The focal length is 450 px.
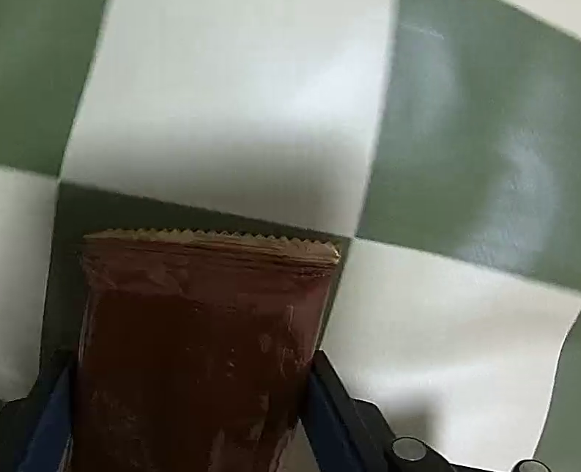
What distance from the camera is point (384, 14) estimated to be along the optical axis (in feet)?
0.366

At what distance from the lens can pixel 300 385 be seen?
97mm

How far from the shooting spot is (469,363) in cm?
11.2

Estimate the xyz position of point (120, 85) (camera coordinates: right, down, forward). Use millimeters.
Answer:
(-43, -40, 109)

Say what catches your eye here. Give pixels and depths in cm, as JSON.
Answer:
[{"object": "brown packet", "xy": [197, 384], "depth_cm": 9.2}]

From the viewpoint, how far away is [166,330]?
0.091 m

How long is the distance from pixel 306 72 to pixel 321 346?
0.225ft

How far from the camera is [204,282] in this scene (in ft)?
0.300

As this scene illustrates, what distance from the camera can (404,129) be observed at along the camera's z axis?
0.112 m

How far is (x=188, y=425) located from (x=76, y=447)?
27 millimetres

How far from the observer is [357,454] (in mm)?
73

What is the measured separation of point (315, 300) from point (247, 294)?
15mm

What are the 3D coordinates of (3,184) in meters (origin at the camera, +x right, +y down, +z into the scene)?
(-0.080, -0.015, 0.109)

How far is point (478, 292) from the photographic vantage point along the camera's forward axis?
0.112 m

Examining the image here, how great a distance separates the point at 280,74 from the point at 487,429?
0.365 ft
